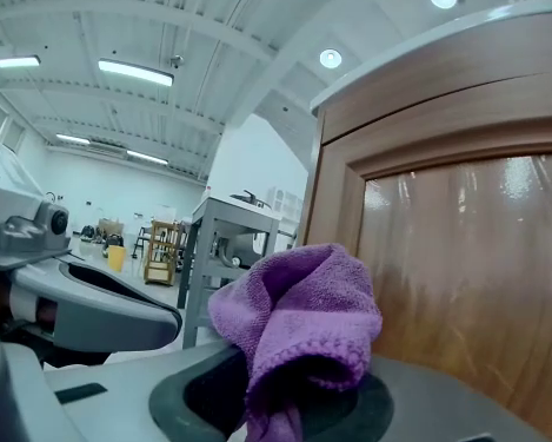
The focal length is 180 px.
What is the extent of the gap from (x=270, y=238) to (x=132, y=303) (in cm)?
84.9

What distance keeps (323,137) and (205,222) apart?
0.694 m

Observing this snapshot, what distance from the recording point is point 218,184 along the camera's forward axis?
3.011 metres

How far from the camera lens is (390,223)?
11.1 cm

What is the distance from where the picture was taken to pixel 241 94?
2492 millimetres

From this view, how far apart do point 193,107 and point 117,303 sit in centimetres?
386.5

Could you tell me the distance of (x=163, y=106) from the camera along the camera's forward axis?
9.175 feet

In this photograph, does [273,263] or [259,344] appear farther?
[273,263]

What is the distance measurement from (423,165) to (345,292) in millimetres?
98

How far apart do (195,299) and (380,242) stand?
83.3 centimetres

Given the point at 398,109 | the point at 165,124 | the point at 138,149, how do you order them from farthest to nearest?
the point at 138,149
the point at 165,124
the point at 398,109

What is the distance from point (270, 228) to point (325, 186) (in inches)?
30.09

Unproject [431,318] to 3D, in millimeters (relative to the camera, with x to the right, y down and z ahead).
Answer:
(85, 49, 69)

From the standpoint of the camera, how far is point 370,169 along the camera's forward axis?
5.21 inches

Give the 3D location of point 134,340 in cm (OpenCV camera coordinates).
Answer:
(-7.9, 6.3, 6.8)

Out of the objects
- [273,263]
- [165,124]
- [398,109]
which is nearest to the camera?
[273,263]

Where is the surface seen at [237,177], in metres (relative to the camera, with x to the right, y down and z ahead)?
(-0.726, -0.831, 3.313)

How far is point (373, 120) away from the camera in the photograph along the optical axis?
13.6cm

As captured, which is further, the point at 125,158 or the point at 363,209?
the point at 125,158

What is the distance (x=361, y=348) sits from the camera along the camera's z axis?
0.055m

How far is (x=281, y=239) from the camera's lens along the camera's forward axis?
3.715 m

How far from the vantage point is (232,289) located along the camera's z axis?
97mm

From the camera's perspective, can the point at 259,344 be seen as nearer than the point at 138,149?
Yes
